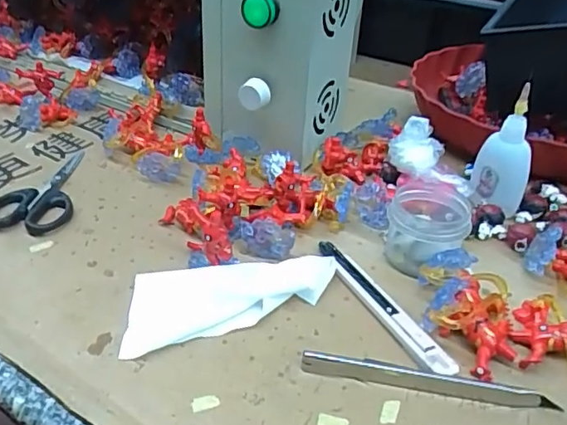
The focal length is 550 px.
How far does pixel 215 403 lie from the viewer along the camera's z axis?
300 mm

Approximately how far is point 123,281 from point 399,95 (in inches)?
17.54

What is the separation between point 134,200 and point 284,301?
174 mm

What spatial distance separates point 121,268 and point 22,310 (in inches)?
2.80

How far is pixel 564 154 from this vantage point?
480mm

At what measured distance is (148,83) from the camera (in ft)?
1.994

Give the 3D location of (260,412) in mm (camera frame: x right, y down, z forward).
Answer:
(-13, 106, 299)

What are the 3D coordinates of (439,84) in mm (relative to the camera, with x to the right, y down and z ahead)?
(174, -145, 642)

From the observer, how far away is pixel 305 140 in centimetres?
48.9

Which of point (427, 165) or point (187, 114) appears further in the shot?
point (187, 114)

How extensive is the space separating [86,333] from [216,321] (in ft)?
0.266

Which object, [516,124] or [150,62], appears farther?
[150,62]

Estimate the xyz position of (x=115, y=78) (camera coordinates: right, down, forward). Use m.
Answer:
(-0.204, -0.163, 0.652)

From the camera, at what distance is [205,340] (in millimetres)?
337

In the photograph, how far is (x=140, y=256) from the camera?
0.400m

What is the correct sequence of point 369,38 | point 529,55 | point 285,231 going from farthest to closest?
1. point 369,38
2. point 529,55
3. point 285,231

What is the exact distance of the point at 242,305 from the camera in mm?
355

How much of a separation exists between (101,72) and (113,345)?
1.399 ft

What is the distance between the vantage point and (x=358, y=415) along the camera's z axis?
11.94 inches

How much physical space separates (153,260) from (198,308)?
0.066 metres

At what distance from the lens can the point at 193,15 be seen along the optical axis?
2.163 ft

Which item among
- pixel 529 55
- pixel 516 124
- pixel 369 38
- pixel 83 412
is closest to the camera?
pixel 83 412

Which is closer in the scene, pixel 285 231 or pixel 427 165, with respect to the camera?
pixel 285 231
